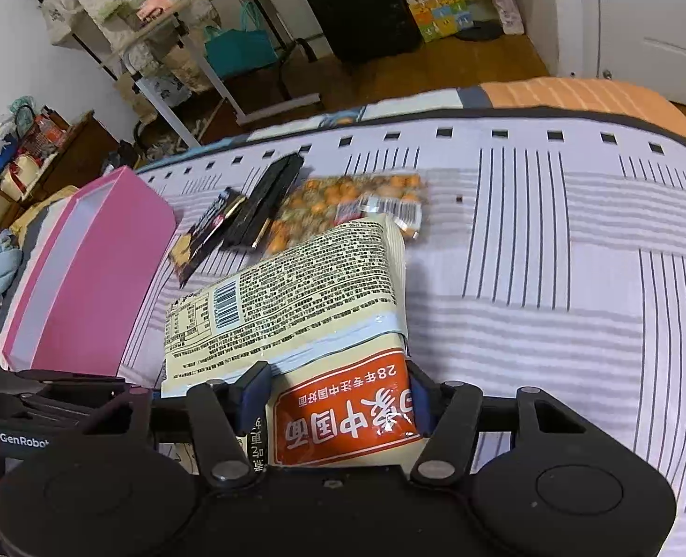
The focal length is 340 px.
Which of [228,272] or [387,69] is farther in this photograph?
[387,69]

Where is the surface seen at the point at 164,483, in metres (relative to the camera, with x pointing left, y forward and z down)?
(0.031, 0.047, 0.036)

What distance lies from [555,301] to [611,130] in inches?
7.80

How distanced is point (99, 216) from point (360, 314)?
34.5 centimetres

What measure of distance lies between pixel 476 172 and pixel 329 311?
0.685 ft

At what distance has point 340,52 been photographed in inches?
50.06

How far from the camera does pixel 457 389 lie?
9.1cm

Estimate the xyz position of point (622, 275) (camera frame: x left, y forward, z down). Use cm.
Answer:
(-19.2, 18.2, -0.4)

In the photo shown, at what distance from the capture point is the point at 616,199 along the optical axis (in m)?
0.206

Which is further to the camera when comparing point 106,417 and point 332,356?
point 332,356

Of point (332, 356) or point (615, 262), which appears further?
point (615, 262)

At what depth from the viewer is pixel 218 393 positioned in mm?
90

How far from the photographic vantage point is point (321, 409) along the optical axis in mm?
120

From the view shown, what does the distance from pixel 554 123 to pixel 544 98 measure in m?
0.055

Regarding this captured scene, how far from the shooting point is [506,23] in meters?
1.076

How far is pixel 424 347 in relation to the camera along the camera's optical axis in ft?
0.720

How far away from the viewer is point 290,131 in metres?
0.437

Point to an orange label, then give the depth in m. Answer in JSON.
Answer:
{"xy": [351, 414], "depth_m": 0.115}

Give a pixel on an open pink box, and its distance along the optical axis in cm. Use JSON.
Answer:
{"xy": [80, 270], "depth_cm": 29.7}
